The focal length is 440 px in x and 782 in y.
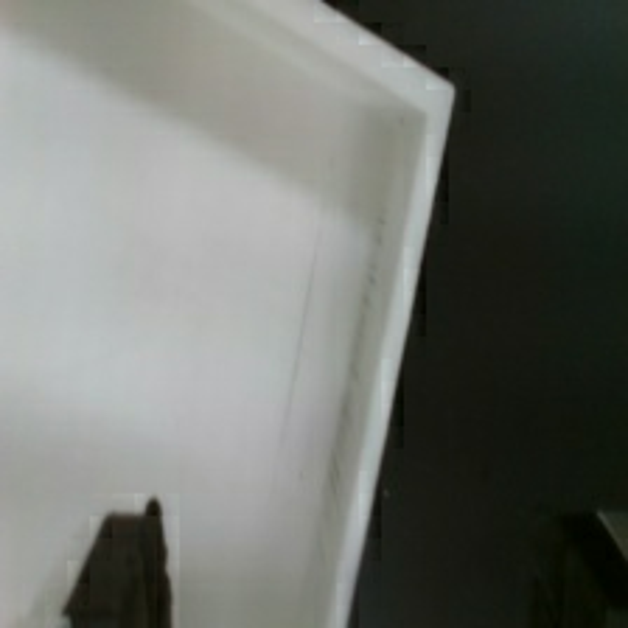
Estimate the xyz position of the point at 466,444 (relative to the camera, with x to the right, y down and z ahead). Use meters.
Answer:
(0.052, 0.026, 0.154)

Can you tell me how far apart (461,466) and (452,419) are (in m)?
0.011

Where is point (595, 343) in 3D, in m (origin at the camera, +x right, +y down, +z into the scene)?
(0.096, 0.007, 0.155)

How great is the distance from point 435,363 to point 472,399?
0.015 m

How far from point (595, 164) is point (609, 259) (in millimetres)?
19

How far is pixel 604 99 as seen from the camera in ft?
0.479

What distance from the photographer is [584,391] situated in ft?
0.513

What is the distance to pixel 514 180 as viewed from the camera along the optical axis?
145 millimetres

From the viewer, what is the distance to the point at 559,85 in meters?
0.144

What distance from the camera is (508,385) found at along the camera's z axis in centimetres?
15.3

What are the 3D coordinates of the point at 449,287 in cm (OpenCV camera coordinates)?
(4.4, -0.4, 14.7)

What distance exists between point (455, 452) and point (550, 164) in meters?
0.063

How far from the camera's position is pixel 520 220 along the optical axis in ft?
0.483

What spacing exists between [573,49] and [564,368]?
6.0 cm

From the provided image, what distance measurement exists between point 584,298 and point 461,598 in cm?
7.3

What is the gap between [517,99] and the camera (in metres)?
0.143

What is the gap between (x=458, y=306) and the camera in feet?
0.485

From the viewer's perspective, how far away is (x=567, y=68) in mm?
144
